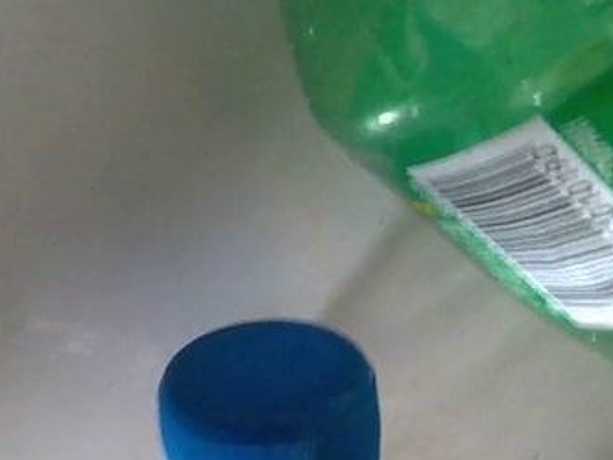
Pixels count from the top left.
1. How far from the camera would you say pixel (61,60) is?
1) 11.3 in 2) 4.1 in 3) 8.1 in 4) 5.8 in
2
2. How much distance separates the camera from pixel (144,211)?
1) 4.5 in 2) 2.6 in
1
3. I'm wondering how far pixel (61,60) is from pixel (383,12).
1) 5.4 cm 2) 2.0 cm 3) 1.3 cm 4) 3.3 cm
1
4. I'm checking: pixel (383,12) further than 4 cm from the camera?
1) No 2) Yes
2
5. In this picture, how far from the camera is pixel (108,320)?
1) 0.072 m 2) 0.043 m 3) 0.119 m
3
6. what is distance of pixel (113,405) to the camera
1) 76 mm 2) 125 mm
2
